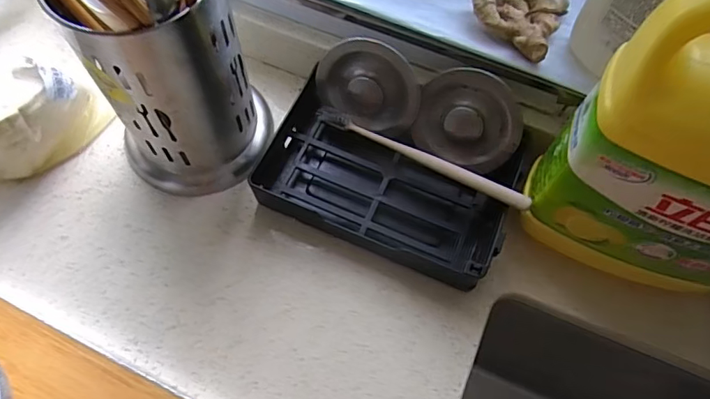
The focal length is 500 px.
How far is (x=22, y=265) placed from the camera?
37.2 cm

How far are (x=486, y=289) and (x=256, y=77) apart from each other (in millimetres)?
267

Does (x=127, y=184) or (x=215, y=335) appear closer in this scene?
(x=215, y=335)

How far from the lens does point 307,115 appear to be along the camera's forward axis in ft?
1.382

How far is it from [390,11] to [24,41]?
1.148 ft

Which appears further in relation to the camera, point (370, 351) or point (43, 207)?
point (43, 207)

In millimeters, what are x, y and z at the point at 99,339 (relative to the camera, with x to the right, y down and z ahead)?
(-179, 98, 351)

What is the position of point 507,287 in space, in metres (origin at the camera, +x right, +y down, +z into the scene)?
(0.116, 0.066, 0.380)

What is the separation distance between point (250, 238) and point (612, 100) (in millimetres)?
264

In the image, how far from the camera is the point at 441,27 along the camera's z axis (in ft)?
1.226

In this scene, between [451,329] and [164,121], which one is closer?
[164,121]

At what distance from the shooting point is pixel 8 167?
1.231 feet

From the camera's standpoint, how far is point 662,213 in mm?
285

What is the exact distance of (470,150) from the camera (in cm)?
39.3

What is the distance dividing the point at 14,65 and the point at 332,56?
0.235 metres

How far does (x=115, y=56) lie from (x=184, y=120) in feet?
0.222

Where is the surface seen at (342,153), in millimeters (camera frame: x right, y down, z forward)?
(-11, -38, 413)

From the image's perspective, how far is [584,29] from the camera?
13.92 inches

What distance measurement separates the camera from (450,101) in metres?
0.389

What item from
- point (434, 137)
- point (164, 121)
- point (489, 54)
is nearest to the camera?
point (164, 121)

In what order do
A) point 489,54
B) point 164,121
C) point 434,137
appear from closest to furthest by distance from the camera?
point 164,121, point 489,54, point 434,137

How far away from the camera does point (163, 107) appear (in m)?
0.318

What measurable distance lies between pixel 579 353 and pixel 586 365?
24 millimetres
